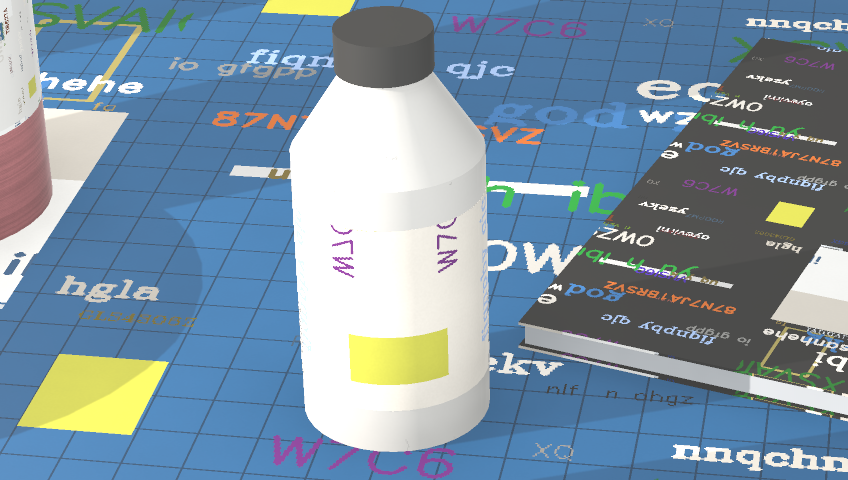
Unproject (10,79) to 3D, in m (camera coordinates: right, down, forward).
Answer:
(-0.146, -0.057, 0.877)

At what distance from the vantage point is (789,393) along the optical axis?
0.785 meters

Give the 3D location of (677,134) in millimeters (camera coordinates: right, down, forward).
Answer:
(97, -41, 956)

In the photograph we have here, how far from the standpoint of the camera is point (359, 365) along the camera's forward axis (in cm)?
75.7

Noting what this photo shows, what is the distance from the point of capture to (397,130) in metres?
0.728

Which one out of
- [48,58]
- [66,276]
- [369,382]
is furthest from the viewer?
[48,58]

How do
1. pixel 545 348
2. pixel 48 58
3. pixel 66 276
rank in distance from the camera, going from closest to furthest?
pixel 545 348
pixel 66 276
pixel 48 58

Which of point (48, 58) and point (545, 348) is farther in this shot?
point (48, 58)

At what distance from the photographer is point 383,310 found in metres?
0.745

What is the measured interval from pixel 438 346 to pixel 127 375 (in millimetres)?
117

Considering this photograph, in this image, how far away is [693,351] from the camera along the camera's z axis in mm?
798

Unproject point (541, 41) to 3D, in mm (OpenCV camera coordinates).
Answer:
(49, -83, 1035)

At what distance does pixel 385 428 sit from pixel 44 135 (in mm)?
217

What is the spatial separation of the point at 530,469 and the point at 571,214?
16.4 cm

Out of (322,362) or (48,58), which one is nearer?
(322,362)

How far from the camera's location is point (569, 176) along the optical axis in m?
0.928

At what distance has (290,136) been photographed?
0.964 meters

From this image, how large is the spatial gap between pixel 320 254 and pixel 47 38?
1.127 feet

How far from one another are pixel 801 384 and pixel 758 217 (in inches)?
4.32

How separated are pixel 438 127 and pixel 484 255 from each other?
49 millimetres

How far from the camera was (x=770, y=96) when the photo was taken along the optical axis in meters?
0.961

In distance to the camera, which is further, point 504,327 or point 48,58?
point 48,58

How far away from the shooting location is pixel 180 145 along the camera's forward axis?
96.0 cm
